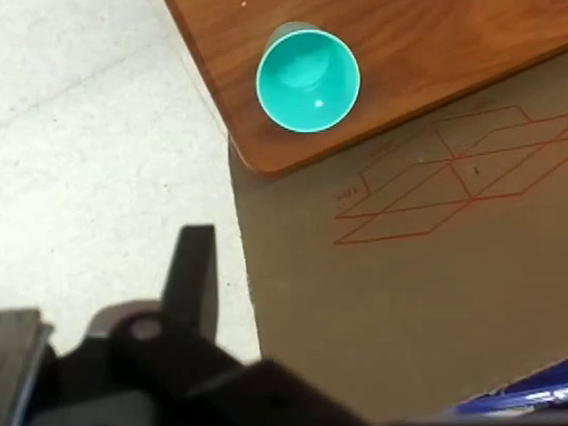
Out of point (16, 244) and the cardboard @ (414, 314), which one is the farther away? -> point (16, 244)
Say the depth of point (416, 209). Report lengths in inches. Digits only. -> 16.1
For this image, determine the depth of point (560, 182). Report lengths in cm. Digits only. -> 37.7
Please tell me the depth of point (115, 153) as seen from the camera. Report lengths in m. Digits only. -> 1.191
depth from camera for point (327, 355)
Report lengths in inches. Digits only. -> 13.8
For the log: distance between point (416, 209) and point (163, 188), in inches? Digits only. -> 33.5
